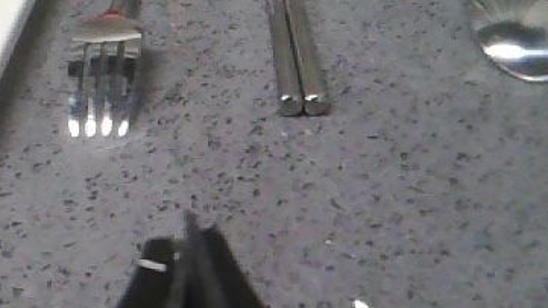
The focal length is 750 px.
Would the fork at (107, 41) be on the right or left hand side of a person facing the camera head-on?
Right
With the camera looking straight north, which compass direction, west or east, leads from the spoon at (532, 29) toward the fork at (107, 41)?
West
